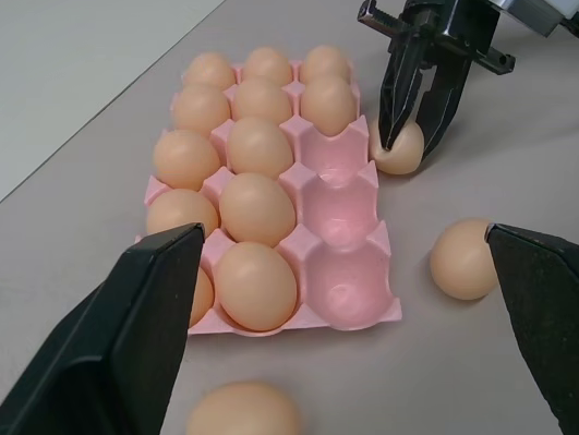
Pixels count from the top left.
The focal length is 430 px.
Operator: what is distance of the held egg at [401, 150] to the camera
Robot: 26.4 centimeters
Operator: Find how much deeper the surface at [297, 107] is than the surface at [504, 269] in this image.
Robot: 19.9 centimeters
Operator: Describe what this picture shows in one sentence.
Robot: A black robotic gripper holds an egg beside a pink tray partly filled with brown eggs, with more loose eggs on a grey surface.
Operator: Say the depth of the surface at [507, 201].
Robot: 26.4 centimeters
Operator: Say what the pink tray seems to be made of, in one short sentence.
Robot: It seems to be made of plastic.
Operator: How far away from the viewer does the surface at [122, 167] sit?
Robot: 31.1 centimeters
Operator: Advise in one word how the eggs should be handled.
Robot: Gently
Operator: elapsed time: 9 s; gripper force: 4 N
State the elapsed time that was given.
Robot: 9 seconds
